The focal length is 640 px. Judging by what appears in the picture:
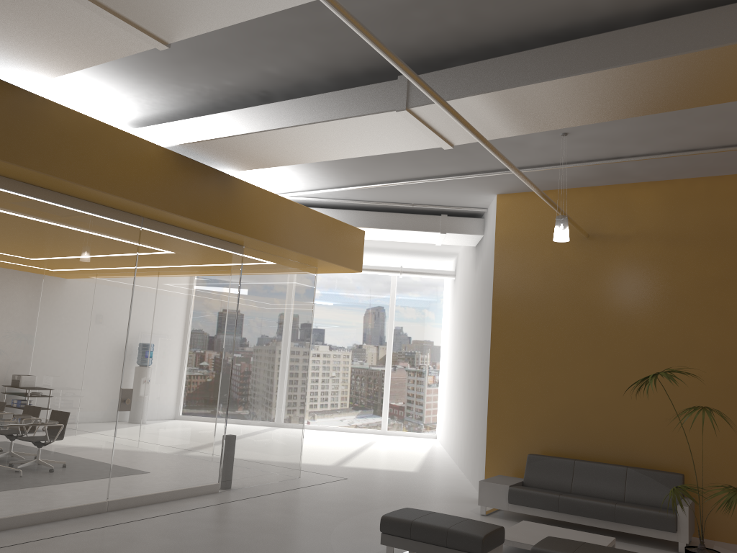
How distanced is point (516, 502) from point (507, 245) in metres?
3.66

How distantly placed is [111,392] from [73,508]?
1218 millimetres

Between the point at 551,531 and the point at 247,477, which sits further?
the point at 247,477

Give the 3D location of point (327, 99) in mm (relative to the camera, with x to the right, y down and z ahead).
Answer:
(-395, -1686, 6091)

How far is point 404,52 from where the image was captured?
18.4 feet

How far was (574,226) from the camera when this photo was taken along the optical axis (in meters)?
8.35

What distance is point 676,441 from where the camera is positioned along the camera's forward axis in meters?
7.98

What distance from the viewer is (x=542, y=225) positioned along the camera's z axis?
932 centimetres

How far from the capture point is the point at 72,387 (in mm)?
6608

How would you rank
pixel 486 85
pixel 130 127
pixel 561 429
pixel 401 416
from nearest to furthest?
pixel 486 85
pixel 130 127
pixel 561 429
pixel 401 416

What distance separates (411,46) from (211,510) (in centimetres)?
545

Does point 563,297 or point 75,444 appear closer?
point 75,444

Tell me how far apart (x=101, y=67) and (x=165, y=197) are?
1.46 meters

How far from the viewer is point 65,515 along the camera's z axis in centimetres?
651

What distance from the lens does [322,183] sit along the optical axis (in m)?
9.82

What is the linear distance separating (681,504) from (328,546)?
11.2ft

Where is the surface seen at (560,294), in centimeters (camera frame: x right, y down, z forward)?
(271, 26, 902)

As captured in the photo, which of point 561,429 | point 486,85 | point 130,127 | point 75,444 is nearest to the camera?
point 486,85

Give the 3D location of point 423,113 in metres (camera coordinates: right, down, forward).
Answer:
(0.49, -1.45, 5.68)

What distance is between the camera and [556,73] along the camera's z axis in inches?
194

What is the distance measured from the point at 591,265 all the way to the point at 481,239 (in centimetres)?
261

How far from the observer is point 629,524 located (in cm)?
714
